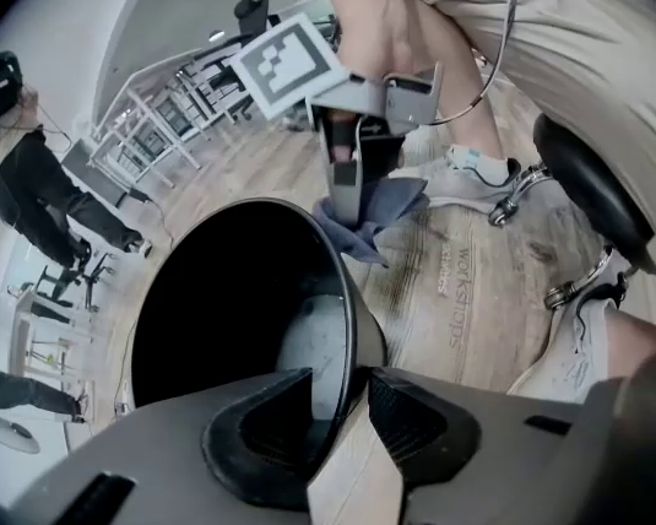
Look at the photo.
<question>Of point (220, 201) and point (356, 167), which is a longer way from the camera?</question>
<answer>point (220, 201)</answer>
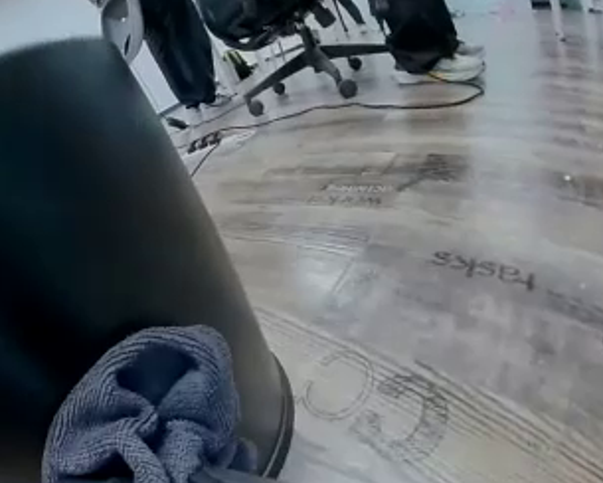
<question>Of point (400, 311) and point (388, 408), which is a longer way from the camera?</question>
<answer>point (400, 311)</answer>
